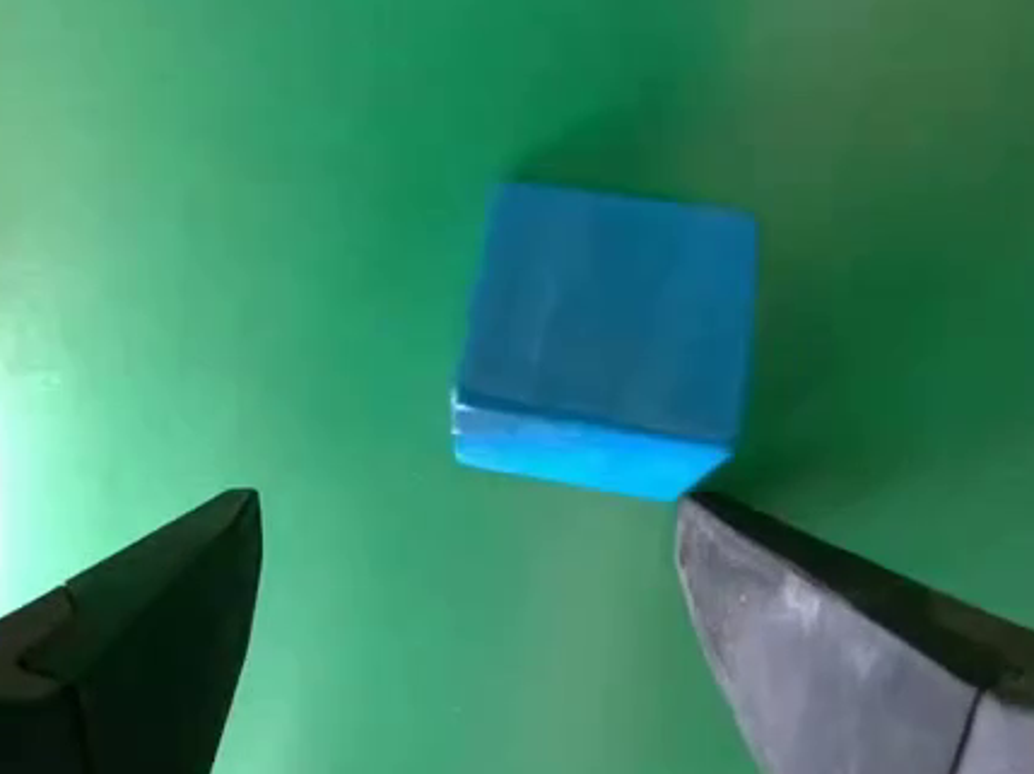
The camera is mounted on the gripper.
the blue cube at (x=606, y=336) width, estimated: 0.027m
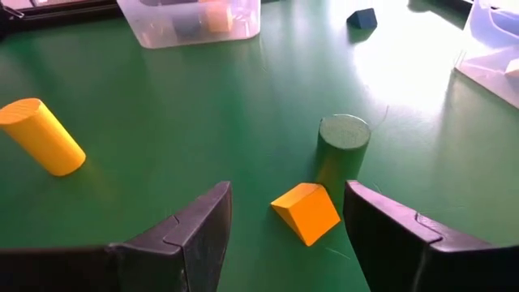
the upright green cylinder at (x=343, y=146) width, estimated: 0.027m
